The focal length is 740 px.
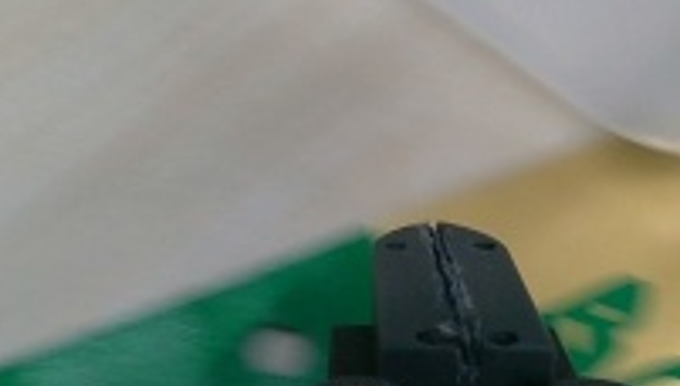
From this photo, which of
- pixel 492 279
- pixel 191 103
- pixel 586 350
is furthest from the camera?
pixel 191 103

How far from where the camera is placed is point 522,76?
14.1 centimetres

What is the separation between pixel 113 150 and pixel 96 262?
21 mm

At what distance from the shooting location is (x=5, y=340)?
0.115m

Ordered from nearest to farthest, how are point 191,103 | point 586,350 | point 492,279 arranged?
point 492,279 → point 586,350 → point 191,103

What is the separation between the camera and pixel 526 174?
132 mm

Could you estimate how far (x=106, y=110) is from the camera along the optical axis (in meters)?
0.134

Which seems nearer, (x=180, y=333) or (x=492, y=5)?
(x=180, y=333)

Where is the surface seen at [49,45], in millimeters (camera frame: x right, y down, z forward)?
(-53, -27, 139)

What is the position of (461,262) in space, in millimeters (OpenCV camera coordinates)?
(15, 9, 91)

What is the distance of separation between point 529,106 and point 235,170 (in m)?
0.056

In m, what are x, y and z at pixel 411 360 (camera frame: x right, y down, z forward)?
(0.007, 0.018, 0.076)

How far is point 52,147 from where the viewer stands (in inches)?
5.12

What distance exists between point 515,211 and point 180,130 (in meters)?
0.061

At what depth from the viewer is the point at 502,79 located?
14.1 cm

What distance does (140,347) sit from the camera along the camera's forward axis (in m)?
0.115

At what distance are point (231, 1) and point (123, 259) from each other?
55 millimetres

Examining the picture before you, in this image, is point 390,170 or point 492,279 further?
point 390,170

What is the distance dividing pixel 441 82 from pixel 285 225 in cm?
4.1

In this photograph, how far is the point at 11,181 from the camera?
0.416 feet

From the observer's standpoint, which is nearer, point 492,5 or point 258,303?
point 258,303

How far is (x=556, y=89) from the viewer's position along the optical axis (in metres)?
0.140

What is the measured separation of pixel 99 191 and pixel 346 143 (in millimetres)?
43
